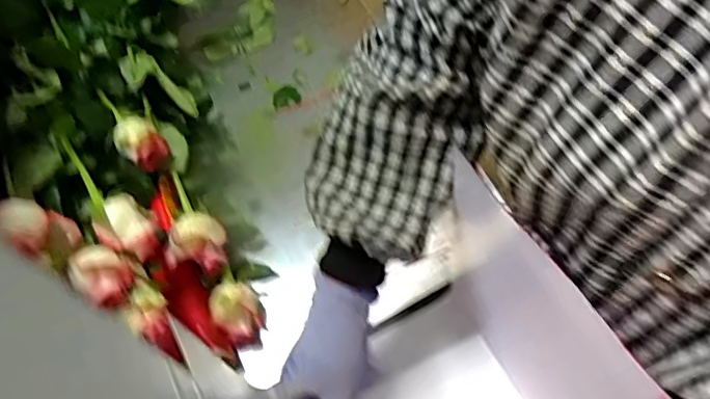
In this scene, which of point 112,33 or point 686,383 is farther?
point 112,33

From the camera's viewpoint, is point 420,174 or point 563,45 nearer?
point 563,45

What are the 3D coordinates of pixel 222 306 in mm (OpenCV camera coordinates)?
(-123, 99, 559)

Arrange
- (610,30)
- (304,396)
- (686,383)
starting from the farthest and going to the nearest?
(304,396), (686,383), (610,30)

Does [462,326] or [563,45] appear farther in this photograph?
[462,326]

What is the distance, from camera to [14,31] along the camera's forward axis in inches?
25.65

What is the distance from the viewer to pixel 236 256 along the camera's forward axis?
62.2 centimetres

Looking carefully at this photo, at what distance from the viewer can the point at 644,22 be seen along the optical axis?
0.21 metres

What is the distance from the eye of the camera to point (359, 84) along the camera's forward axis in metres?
0.39

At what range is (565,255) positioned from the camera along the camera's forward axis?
1.030 ft

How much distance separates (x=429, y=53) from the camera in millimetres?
373

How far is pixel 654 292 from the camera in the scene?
26.2 cm

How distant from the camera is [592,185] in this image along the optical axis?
0.787ft

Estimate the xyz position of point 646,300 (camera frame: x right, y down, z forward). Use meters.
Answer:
(0.132, 0.046, 0.273)

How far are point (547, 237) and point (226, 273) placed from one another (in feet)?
1.14

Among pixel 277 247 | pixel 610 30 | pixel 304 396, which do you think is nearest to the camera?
pixel 610 30

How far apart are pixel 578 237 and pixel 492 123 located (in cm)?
7.9

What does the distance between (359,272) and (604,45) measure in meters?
0.24

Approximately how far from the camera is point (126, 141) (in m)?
0.60

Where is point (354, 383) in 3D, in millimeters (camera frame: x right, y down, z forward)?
(0, 136, 442)

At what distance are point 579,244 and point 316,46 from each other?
589mm

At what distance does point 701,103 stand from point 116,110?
1.843ft

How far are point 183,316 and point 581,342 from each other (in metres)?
0.34
